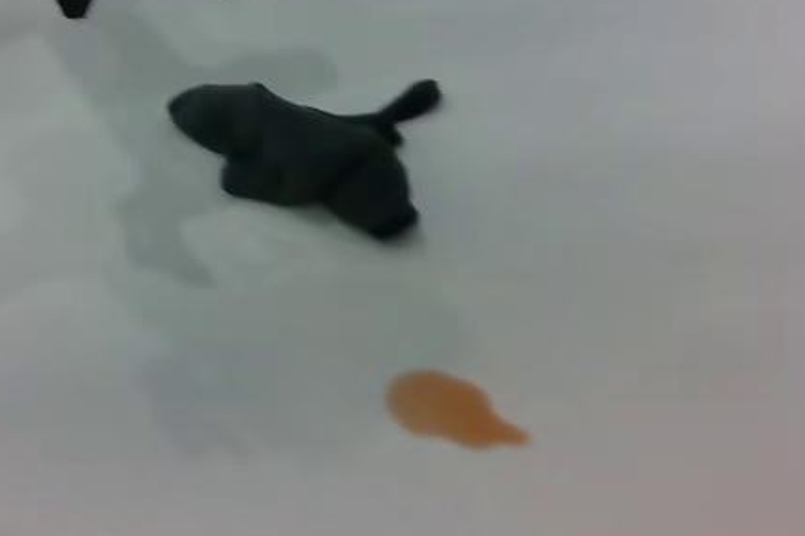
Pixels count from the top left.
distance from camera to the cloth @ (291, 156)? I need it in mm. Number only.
504
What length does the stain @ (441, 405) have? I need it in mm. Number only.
46
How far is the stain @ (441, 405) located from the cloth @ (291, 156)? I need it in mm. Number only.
139
